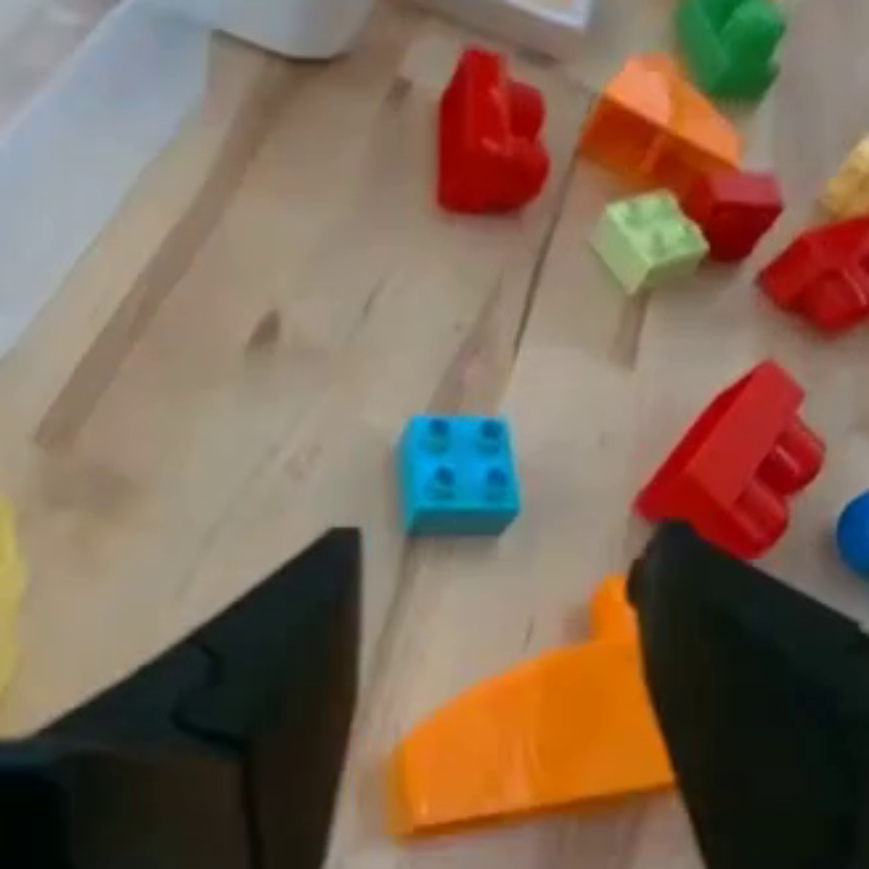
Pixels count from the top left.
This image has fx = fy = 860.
(1) How far left/right must the TCP travel to sit in line with the orange wedge block at pixel 541,724?
Solution: right by 0.8 in
(2) Is the robot's tool lined up with the small blue square block at pixel 459,470, allowing 0.8 in of error? Yes or no?
Solution: no
(3) How far forward is the small blue square block at pixel 459,470, measured from the fingertips along where the gripper points?
Solution: about 5.5 in
(4) How much approach distance remains between the fingertips and the orange wedge block at pixel 541,724?
Solution: about 3.0 in
